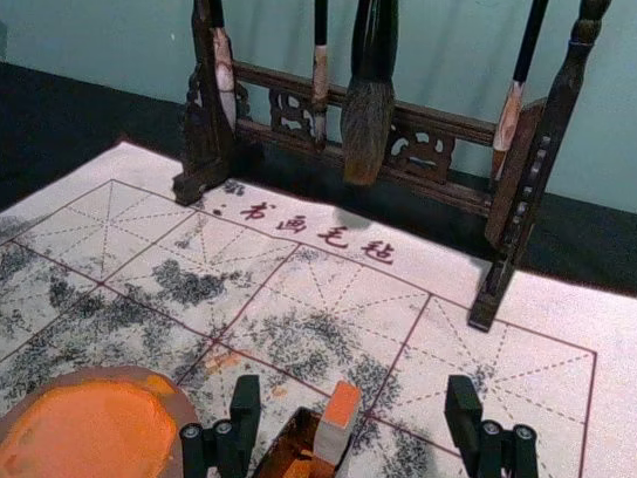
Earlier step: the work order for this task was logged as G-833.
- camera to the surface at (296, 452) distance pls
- Roughly 8.1 in.
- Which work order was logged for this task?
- The work order was logged as G-833.
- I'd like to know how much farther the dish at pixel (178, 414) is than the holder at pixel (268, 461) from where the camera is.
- Roughly 1.3 in.
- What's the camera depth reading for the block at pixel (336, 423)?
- Roughly 5.9 in.
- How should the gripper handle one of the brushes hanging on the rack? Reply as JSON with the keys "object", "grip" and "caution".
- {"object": "hanging brush", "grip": "hold it gently by the handle", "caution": "avoid squeezing the bristles or knocking the rack over"}
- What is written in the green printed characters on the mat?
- The characters are dark red rather than green, and they read 书画毛毡.
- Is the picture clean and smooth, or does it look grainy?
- It looks somewhat grainy, with visible noise in the darker areas.
